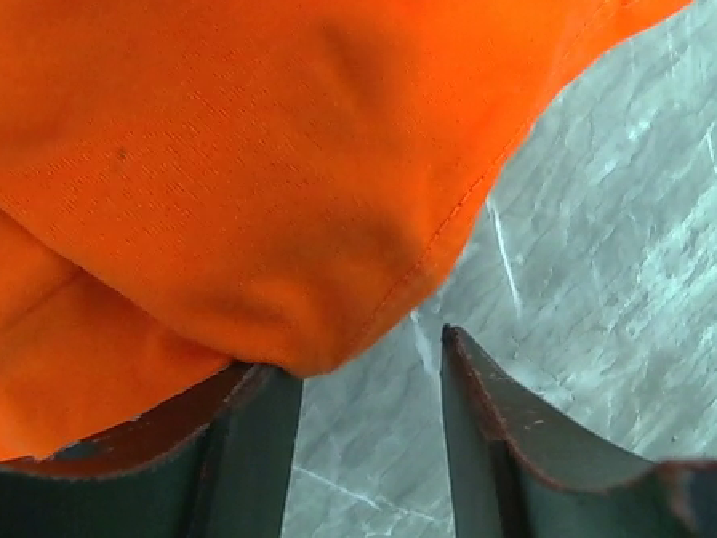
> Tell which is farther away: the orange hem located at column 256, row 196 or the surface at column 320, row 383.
the surface at column 320, row 383
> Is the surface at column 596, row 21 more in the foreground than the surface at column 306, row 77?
no
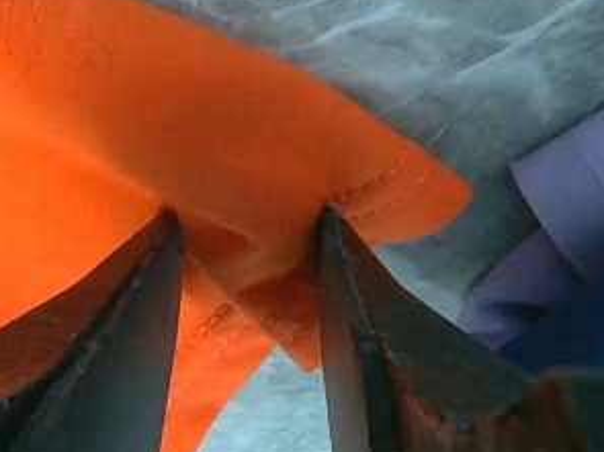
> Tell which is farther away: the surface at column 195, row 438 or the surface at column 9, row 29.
the surface at column 195, row 438
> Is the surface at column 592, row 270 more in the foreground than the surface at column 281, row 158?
no
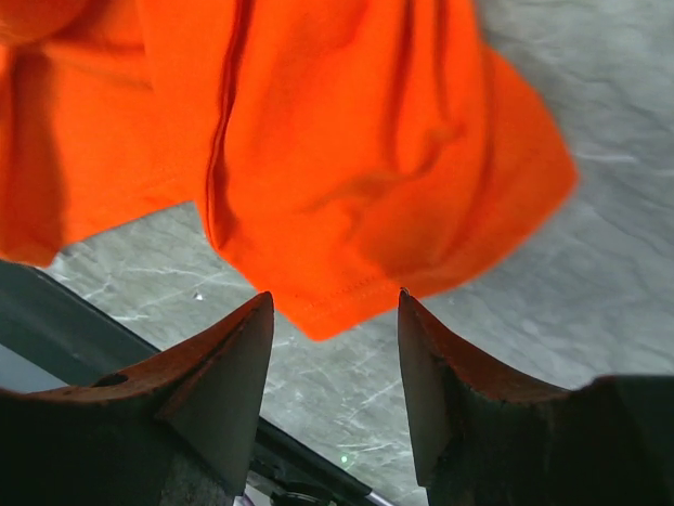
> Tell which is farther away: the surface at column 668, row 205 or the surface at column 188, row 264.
the surface at column 188, row 264
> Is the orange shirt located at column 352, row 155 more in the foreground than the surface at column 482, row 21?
no
